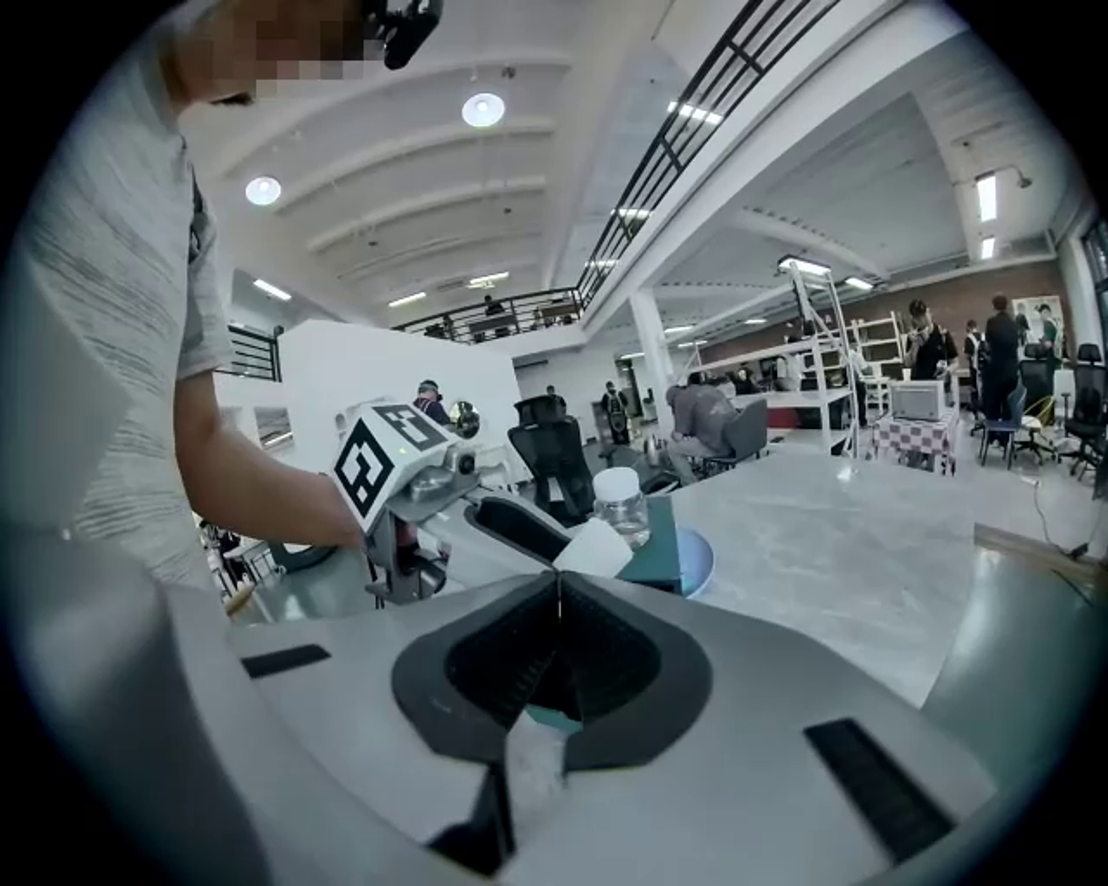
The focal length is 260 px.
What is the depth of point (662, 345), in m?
3.189
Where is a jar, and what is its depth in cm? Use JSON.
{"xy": [620, 502], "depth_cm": 35.2}
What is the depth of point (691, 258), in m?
2.643
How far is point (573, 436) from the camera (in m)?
1.556
